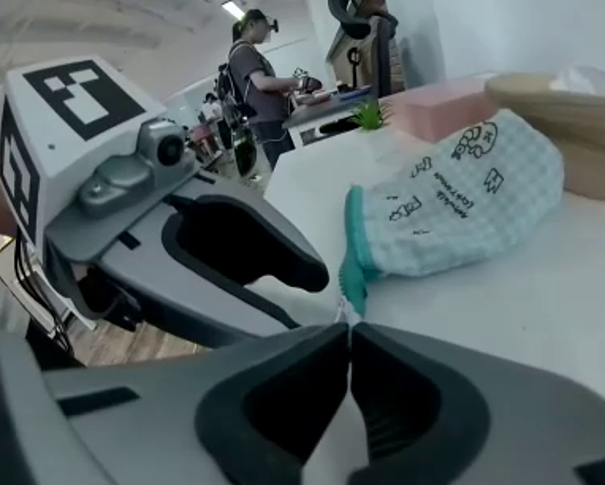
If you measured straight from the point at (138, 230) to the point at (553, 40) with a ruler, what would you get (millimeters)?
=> 740
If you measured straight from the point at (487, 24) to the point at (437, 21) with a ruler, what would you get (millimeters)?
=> 153
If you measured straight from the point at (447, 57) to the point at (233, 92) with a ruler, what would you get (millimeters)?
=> 1411
